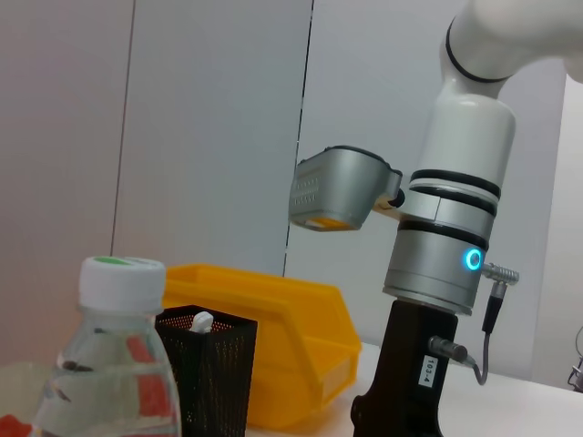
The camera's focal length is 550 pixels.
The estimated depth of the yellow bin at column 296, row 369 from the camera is 48.9 cm.
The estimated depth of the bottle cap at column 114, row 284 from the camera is 21.1 cm.
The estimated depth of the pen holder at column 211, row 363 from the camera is 40.5 cm.
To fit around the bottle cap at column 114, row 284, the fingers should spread 2.2 cm.
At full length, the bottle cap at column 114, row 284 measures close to 3.2 cm.
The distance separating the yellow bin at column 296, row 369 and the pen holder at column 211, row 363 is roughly 10.9 cm.
